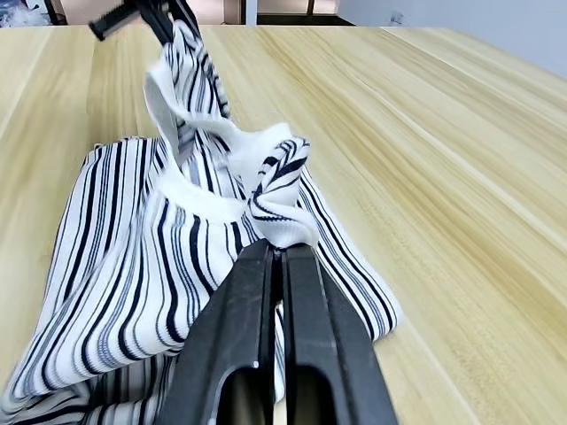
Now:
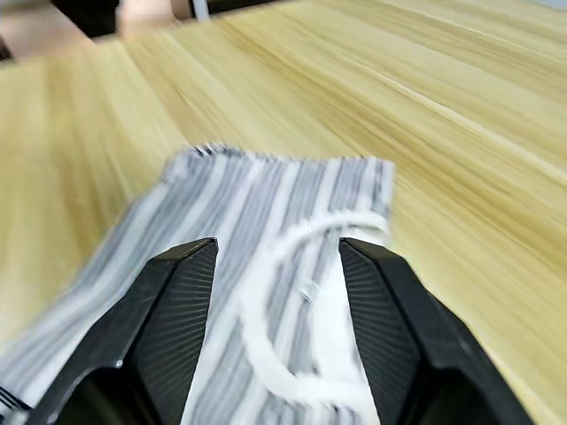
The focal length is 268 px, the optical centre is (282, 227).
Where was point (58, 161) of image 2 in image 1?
[90, 111]
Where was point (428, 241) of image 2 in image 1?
[382, 232]
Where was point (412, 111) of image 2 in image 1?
[403, 133]
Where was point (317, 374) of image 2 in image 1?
hidden
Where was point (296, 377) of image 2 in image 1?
hidden
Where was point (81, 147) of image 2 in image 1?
[113, 105]
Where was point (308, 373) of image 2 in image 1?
hidden
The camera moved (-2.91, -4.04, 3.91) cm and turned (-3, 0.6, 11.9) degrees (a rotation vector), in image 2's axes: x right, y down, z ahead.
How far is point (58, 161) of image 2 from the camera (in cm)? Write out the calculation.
In image 1: (90, 111)
Lens distortion: small
Corrected for the turn = (90, 111) rotated by (3, -0.6, -11.9) degrees = (60, 137)
Shift in y = 137 - 161 = -24 px
Pixels from centre = 137 - 227 = -90 px
Depth = (focal length · move down - pixels from centre · move ahead) / shift = (268 · (-4.04) - (-90) · 3.91) / (-24) = (-1082.72 - (-351.9)) / (-24) = -730.82 / (-24) = 30.5 cm
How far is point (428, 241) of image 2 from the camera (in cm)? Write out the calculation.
In image 1: (382, 232)
Lens distortion: small
Corrected for the turn = (382, 232) rotated by (3, -0.6, -11.9) degrees = (377, 198)
Shift in x = 377 - 428 = -51 px
Pixels from centre = 377 - 282 = 95 px
Depth = (focal length · move right - pixels from centre · move ahead) / shift = (268 · (-2.91) - 95 · 3.91) / (-51) = (-779.88 - 371.45) / (-51) = -1151.33 / (-51) = 22.6 cm
